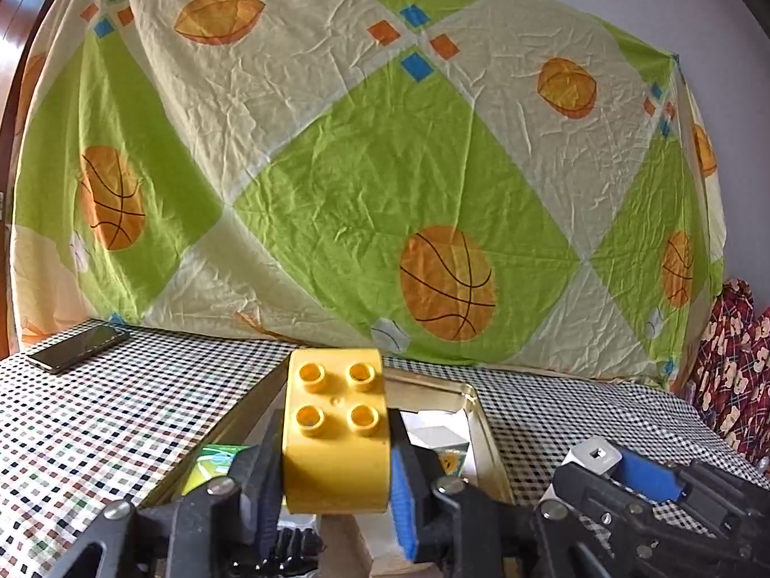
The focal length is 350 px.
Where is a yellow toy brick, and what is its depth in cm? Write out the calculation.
Pixel: (335, 432)
Opposite edges: (283, 432), (389, 430)
Size in pixels = sqrt((389 - 283)^2 + (432 - 430)^2) = 106 px
Actual size ≈ 3.1 cm
Distance = focal length * actual size / size in pixels = 350 * 3.1 / 106 = 10.2 cm
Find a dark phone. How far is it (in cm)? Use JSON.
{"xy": [77, 348], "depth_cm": 37.6}
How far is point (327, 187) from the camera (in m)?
0.43
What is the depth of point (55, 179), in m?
0.40
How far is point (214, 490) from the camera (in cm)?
7.2
